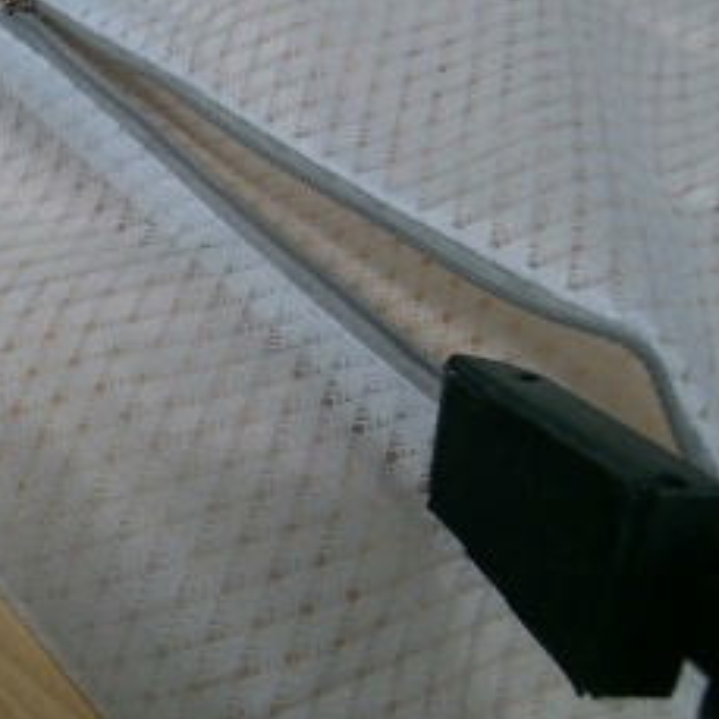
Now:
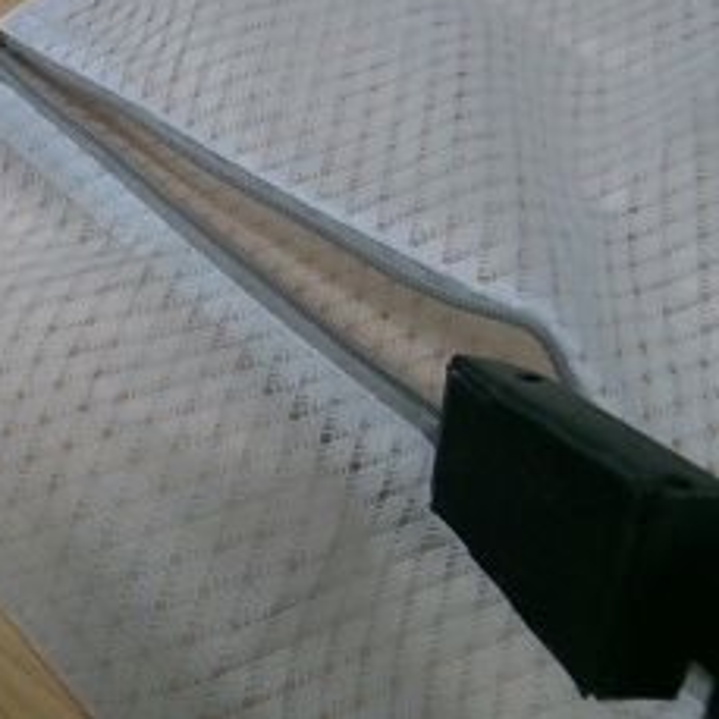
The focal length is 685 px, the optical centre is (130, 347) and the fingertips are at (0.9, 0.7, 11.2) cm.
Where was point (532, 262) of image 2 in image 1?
[628, 268]
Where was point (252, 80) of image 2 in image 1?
[311, 55]
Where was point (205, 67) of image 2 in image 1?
[259, 40]
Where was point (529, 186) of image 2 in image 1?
[619, 183]
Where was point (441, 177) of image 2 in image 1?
[523, 170]
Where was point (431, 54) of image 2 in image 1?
[507, 32]
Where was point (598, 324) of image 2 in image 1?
[692, 338]
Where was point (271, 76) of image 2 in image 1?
[332, 52]
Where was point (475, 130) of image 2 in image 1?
[559, 118]
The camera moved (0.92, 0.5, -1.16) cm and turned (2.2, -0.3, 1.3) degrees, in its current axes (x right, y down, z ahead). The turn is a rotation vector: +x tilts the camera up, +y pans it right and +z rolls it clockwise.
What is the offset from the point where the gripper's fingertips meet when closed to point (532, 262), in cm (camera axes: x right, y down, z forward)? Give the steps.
Match in image 1: (628, 268)
Lens distortion: small
With the camera's turn undone = (628, 268) rotated by (-2.2, 0.3, -1.3) degrees = (630, 283)
Parallax in x = 630 - 532 = 98 px
Pixels from centre = 630 - 130 = 500 px
Depth = (focal length * move right - pixels from centre * move ahead) / parallax = (685 * 0.92 - 500 * (-1.16)) / 98 = (630.2 - (-580)) / 98 = 1210.2 / 98 = 12.3 cm
Right of the camera = (x - centre x) * depth / focal length = (532 - 130) * 12.3 / 685 = 7.2 cm
Down from the camera = (y - centre y) * depth / focal length = (262 - 347) * 12.3 / 685 = -1.5 cm
Offset = (right, down, depth) - fingertips = (7.2, -1.5, 12.3) - (0.9, 0.7, 11.2) = (6.3, -2.2, 1.1) cm
Between the fingers? no
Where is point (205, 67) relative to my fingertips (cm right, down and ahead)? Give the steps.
Match in image 1: (259, 40)
Lens distortion: small
With the camera's turn undone = (259, 40) rotated by (-2.2, 0.3, -1.3) degrees = (254, 68)
Parallax in x = 254 - 205 = 49 px
Pixels from centre = 254 - 130 = 124 px
Depth = (focal length * move right - pixels from centre * move ahead) / parallax = (685 * 0.92 - 124 * (-1.16)) / 49 = (630.2 - (-143.84)) / 49 = 774.04 / 49 = 15.8 cm
Right of the camera = (x - centre x) * depth / focal length = (205 - 130) * 15.8 / 685 = 1.7 cm
Down from the camera = (y - centre y) * depth / focal length = (67 - 347) * 15.8 / 685 = -6.5 cm
Offset = (right, down, depth) - fingertips = (1.7, -6.5, 15.8) - (0.9, 0.7, 11.2) = (0.8, -7.2, 4.6) cm
Between the fingers? no
